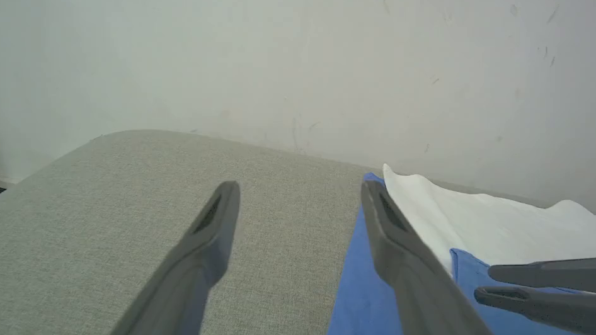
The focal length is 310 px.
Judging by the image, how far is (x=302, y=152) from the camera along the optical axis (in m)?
0.632

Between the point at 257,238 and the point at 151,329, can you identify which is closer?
the point at 151,329

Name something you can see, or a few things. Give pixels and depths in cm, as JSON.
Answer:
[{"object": "garment", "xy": [496, 222], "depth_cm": 36.1}]

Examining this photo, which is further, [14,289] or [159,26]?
[159,26]

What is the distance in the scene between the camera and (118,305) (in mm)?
233

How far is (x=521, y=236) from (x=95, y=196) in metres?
0.465

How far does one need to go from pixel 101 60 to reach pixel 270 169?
1.471 ft

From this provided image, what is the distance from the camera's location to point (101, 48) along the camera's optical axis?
0.590 m

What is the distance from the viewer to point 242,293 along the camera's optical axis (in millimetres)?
246

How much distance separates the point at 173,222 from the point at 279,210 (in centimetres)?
10.3

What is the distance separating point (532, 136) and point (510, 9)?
235 mm

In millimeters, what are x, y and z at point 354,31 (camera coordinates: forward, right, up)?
(497, 92, 225)

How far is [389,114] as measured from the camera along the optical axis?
563 mm

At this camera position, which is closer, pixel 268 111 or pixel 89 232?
pixel 89 232

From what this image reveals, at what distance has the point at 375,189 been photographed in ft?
0.323

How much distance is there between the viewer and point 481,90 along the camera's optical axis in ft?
1.695

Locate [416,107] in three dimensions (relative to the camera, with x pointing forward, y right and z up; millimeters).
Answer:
(548, 213, 108)

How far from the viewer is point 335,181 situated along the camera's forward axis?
41.2cm
